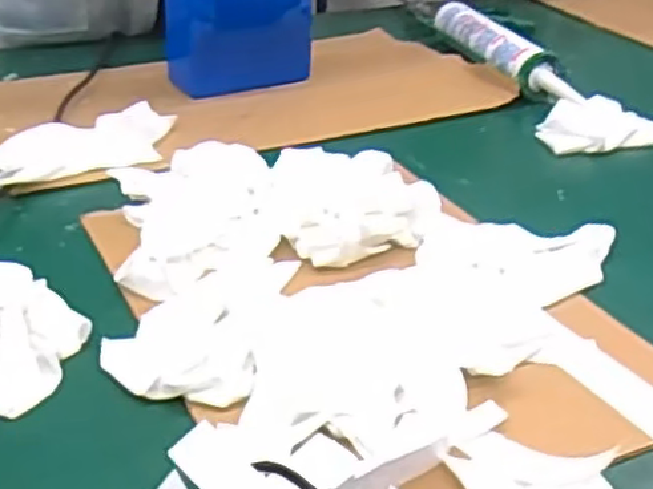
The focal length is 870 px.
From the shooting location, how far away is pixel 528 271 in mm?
579

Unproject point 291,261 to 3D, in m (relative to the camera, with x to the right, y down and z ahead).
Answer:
(-0.023, 0.011, 0.590)

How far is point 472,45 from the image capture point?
939 mm

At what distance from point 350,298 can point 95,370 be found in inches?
6.10

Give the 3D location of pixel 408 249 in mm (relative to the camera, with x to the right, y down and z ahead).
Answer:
(56, 3, 601)

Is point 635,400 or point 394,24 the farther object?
point 394,24

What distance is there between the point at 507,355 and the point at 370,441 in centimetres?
10.5

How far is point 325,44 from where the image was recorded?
3.286 feet

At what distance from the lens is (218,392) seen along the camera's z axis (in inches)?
18.28

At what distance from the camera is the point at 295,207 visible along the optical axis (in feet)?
2.055

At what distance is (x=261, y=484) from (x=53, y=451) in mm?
128

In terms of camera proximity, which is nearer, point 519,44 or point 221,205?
point 221,205

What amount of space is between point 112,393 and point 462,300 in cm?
21.7

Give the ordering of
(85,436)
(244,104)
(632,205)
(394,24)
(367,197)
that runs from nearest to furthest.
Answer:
(85,436), (367,197), (632,205), (244,104), (394,24)

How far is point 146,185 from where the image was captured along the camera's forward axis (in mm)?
683

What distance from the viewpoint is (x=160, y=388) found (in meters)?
0.470

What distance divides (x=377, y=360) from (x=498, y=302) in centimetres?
10.6

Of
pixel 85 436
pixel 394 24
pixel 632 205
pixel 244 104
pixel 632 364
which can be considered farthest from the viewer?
pixel 394 24

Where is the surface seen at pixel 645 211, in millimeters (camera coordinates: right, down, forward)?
(253, -26, 704)

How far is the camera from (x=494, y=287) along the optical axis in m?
0.561

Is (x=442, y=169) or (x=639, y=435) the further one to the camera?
(x=442, y=169)

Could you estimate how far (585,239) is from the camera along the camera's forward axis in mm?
618

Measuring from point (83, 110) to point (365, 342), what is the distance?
0.419 metres
